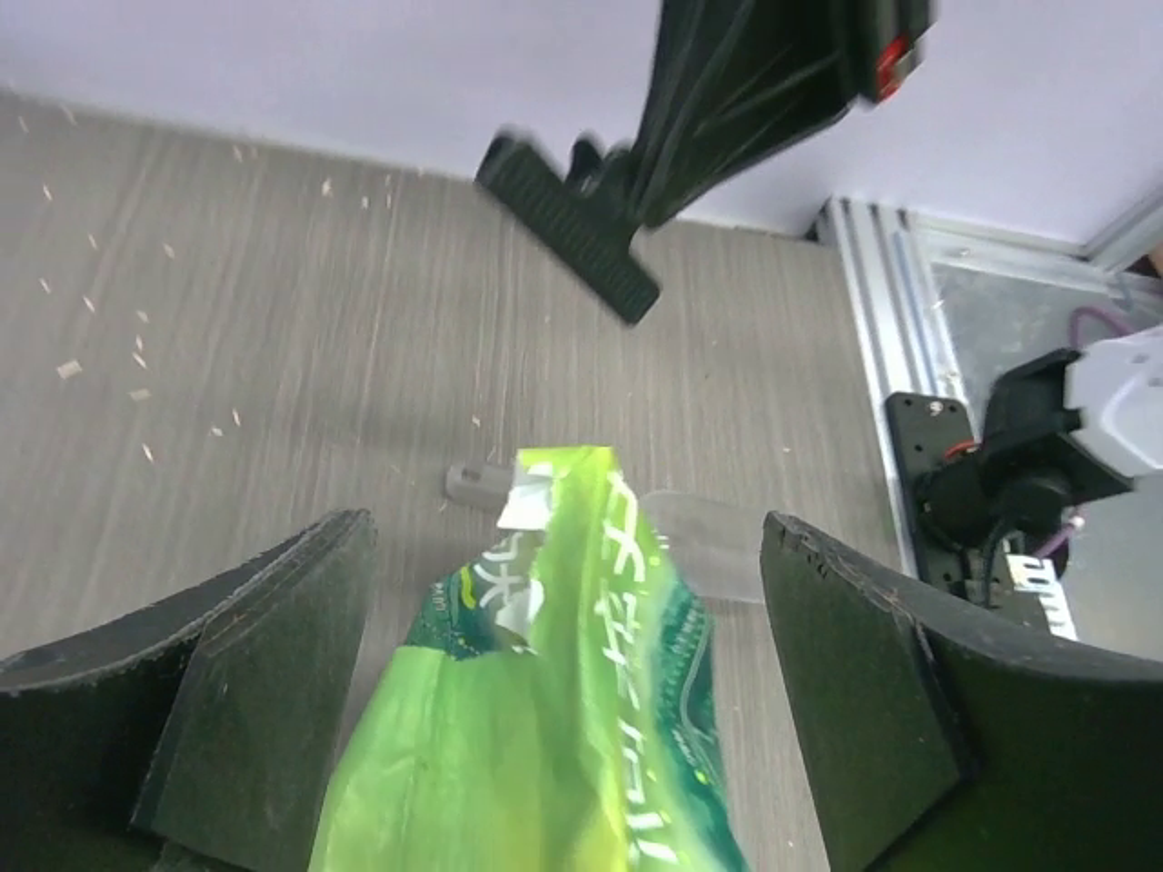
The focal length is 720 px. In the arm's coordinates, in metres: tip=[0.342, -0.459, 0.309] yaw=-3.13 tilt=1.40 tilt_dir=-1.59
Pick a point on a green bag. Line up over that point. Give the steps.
Green bag: at (535, 734)
Spot straight below the gripper: (517, 648)
Gap right in the picture ≈ 0.007 m
Gap up in the picture ≈ -0.027 m
Picture right, in the arm's axes = (cos(yaw), sin(yaw)) = (cos(-3.13), sin(-3.13)) = (-1.000, -0.012)
Picture up, in the arm's axes = (-sin(yaw), cos(yaw)) = (0.012, -1.000)
Move = gap right · picture right + gap up · picture up = 0.007 · (-1.000, -0.012) + (-0.027) · (0.012, -1.000) = (-0.007, 0.027) m
New position = tip + move = (0.342, -0.459) + (-0.007, 0.027) = (0.335, -0.432) m
Length of the move = √((-0.007)² + 0.027²) = 0.028 m
Lined up before moving (within 0.02 m)? 0.028 ≥ 0.02, so no
